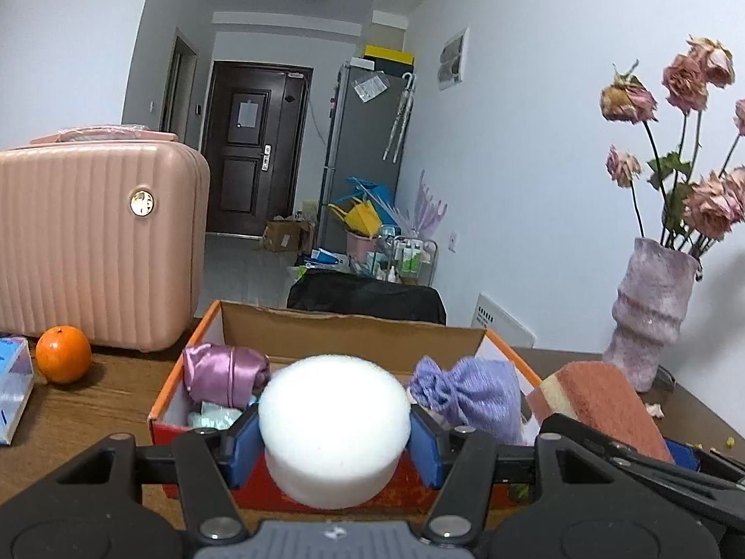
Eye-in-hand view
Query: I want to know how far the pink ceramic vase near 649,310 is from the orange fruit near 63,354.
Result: Estimated: 29.8 inches.
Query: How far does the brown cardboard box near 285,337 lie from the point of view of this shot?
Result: It's 17.4 inches away.
